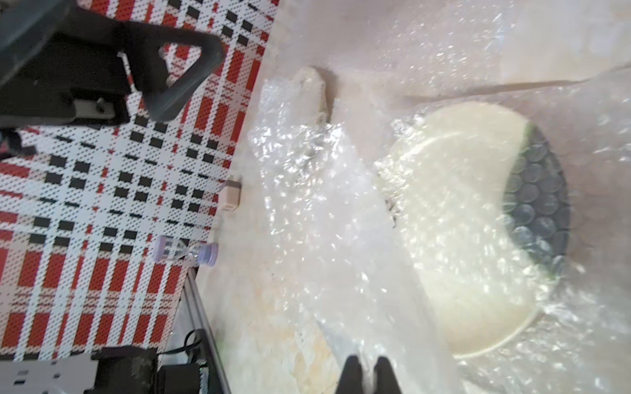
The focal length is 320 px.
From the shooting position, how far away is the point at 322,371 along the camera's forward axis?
0.943 ft

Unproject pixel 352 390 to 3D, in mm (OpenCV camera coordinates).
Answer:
(10, 45, 76)

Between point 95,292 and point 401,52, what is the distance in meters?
0.758

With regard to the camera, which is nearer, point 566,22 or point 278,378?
point 566,22

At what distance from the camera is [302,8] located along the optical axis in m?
0.542

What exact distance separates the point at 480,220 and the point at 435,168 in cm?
5.3

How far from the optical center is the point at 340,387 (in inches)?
3.11

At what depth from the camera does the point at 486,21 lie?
220 mm

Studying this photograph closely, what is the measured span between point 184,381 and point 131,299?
342mm

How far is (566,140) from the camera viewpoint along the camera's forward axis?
15.7 cm

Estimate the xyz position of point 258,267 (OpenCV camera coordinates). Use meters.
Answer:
(-0.078, 0.095, 0.465)

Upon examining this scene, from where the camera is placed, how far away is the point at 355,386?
79 mm

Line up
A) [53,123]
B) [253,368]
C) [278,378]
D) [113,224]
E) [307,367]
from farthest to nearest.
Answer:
[113,224]
[253,368]
[278,378]
[307,367]
[53,123]

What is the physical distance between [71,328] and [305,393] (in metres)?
0.647

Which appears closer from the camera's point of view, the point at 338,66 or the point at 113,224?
the point at 338,66

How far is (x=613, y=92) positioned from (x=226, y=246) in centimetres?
57.1

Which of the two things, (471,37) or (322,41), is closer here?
(471,37)

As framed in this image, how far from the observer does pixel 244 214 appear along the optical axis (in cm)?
56.1

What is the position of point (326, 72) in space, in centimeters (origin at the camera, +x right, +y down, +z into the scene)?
(1.8, -14.8, 40.6)

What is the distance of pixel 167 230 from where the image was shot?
75.2cm

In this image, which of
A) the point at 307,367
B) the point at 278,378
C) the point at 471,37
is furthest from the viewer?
the point at 278,378

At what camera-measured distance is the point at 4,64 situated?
0.486 feet

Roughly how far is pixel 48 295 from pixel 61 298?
0.78 inches
